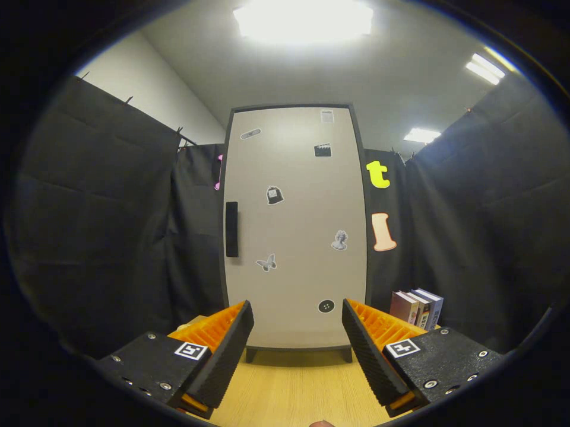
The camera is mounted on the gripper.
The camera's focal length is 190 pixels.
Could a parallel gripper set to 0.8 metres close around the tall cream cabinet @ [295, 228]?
Yes.
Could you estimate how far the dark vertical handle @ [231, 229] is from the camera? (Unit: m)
0.452 metres, roughly.
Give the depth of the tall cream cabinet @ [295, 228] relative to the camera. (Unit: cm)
About 46.2 centimetres from the camera.
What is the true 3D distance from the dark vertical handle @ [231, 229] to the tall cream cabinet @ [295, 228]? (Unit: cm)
It comes to 15.6 centimetres.
